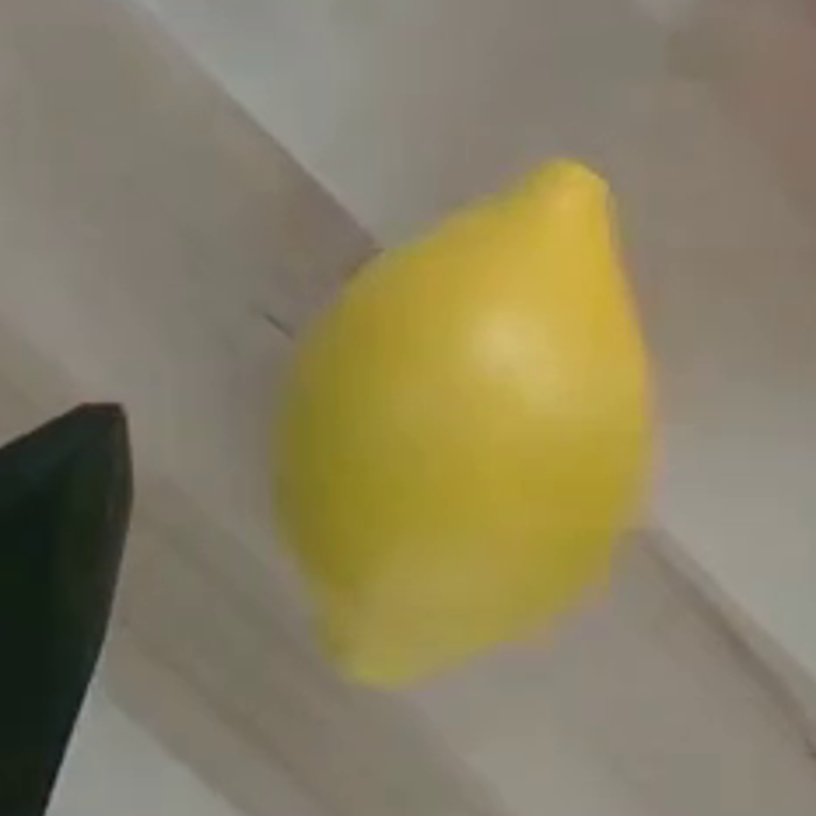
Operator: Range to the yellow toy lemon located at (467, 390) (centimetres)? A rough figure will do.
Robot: About 12 cm.
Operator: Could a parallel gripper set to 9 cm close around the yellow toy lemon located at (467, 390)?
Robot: Yep.
